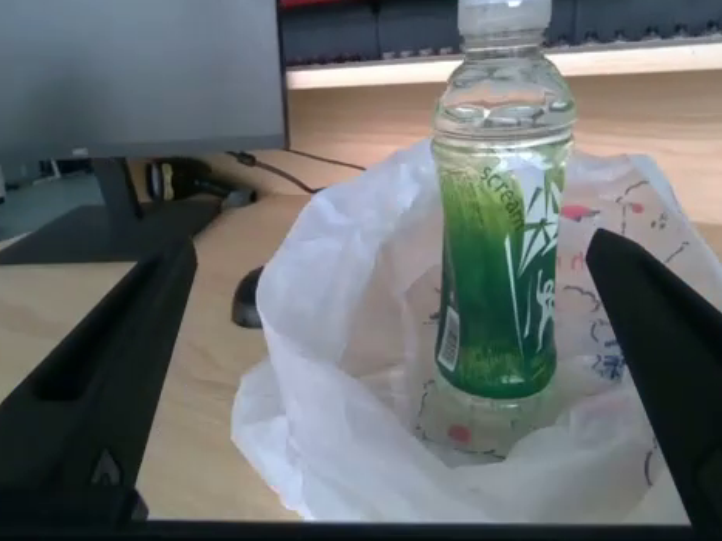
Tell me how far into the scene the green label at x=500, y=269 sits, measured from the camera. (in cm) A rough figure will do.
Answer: about 24 centimetres
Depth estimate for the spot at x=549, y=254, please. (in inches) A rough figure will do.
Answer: about 10 inches
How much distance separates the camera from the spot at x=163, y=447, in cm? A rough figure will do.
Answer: about 30 centimetres
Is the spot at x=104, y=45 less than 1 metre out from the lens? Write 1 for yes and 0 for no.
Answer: 1
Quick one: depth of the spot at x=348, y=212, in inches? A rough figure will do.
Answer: about 10 inches
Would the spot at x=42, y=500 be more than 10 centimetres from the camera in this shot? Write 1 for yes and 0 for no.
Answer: 0
